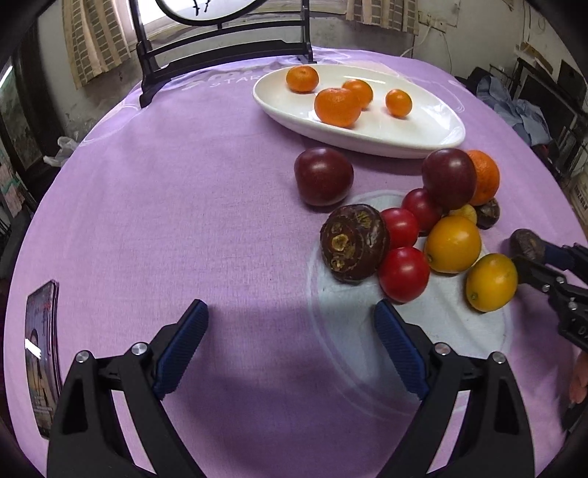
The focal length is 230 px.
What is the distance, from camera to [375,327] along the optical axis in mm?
108

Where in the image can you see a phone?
(42, 353)

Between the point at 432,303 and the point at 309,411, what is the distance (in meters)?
0.10

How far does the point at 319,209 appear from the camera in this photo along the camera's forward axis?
6.17 inches

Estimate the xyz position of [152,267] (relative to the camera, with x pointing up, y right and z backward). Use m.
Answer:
(-0.017, -0.096, -0.135)

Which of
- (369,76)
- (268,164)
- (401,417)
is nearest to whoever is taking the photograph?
(401,417)

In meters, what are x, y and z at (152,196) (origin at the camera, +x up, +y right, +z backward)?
(0.040, -0.122, -0.171)

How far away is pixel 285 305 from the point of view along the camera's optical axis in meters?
0.12

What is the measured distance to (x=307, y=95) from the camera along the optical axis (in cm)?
25.2

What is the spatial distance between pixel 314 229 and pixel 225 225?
6.1 centimetres

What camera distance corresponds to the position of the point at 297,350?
0.11m

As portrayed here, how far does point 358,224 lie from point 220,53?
0.47m

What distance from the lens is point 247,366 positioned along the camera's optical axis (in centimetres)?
10.4

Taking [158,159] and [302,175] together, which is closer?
[302,175]

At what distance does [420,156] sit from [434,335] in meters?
0.14

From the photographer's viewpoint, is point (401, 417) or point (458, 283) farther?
point (458, 283)

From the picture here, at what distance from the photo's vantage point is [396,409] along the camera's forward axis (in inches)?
3.37

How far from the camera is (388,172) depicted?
0.17 m
